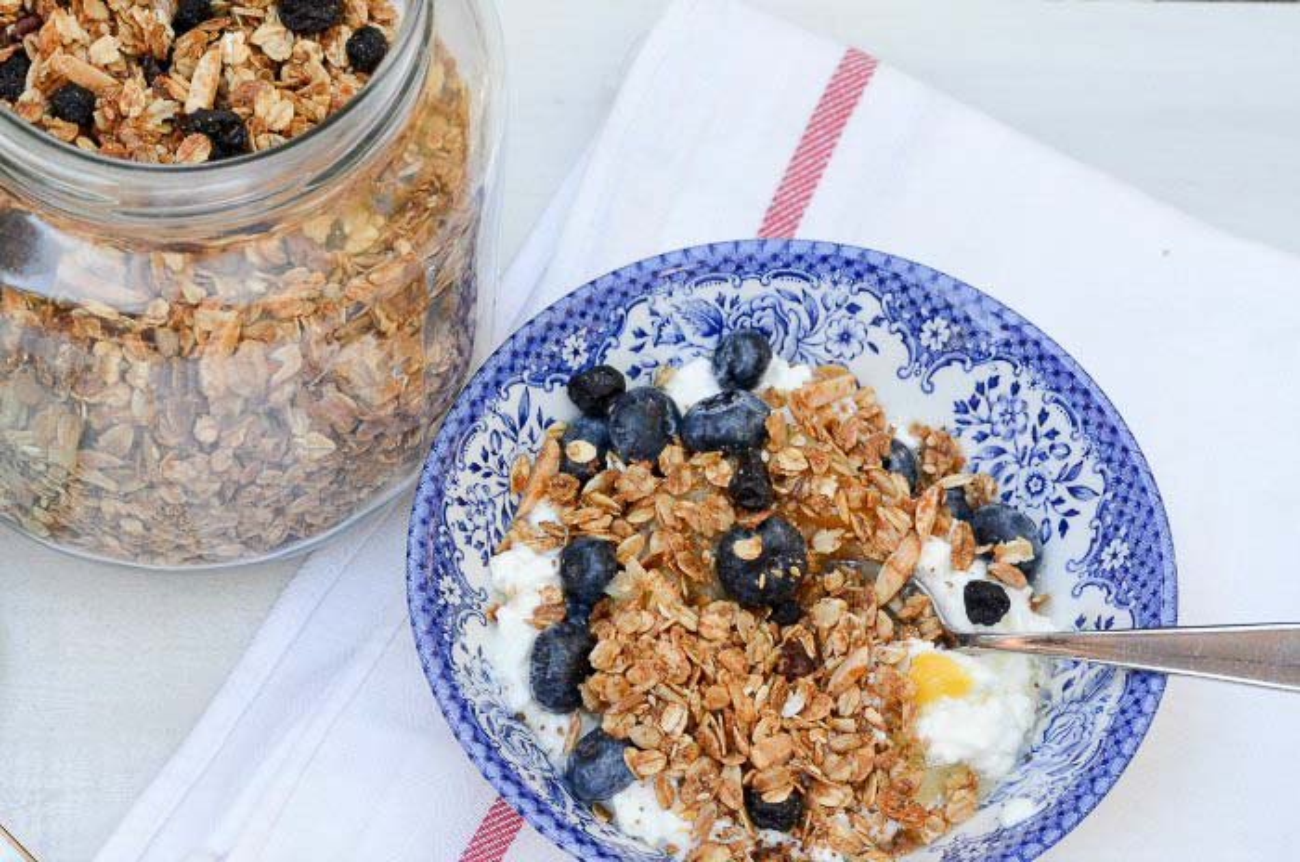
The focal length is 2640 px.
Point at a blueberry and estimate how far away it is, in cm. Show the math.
Location: (727, 422)
Endpoints: (682, 431), (771, 411)
Apparent span = √((771 - 682)² + (431 - 411)²) = 91 px
Real span ≈ 1.8 cm
Distance from the camera = focal length · real span / apparent span = 2640 · 1.8 / 91 = 52.2 cm
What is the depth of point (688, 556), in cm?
51.2
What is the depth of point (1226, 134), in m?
0.616
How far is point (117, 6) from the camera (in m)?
0.485
